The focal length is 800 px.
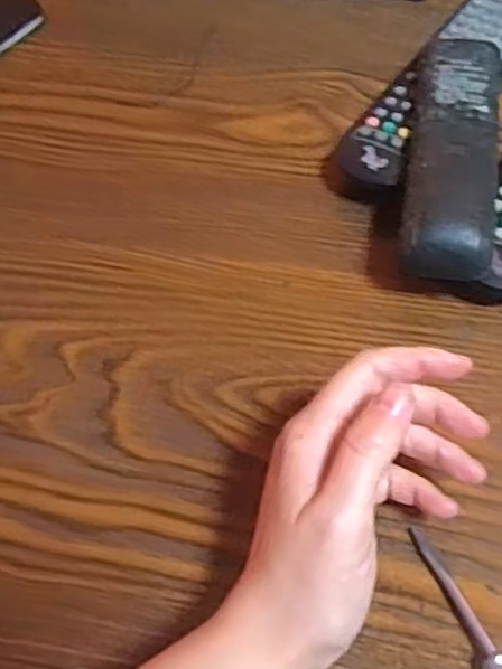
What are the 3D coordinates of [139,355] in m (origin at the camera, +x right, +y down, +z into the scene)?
(-0.054, 0.010, 0.401)

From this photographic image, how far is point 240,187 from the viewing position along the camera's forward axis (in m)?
0.448

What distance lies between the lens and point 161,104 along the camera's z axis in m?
0.497

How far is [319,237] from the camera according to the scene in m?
0.425

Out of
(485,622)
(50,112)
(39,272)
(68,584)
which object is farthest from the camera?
(50,112)

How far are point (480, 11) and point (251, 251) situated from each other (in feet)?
0.708

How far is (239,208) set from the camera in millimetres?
438

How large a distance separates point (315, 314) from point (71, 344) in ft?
0.403

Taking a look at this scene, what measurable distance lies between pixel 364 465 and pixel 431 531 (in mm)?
92

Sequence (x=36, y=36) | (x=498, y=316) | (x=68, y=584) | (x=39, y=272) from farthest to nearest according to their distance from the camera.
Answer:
1. (x=36, y=36)
2. (x=39, y=272)
3. (x=498, y=316)
4. (x=68, y=584)

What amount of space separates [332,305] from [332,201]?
68mm

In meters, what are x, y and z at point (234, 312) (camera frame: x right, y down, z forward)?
(-0.008, -0.011, 0.406)

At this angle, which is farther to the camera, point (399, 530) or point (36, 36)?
point (36, 36)

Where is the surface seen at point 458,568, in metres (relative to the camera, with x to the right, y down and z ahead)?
(0.085, 0.096, 0.322)

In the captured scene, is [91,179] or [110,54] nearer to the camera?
[91,179]

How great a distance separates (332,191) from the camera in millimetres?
440

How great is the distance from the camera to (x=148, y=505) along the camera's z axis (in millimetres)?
359

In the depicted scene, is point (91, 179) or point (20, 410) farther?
point (91, 179)

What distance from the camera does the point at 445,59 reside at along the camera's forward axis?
1.403 feet

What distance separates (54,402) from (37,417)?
0.011 m

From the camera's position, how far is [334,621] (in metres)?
0.258

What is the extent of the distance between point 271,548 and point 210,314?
16.2cm

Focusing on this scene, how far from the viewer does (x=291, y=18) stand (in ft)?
1.730
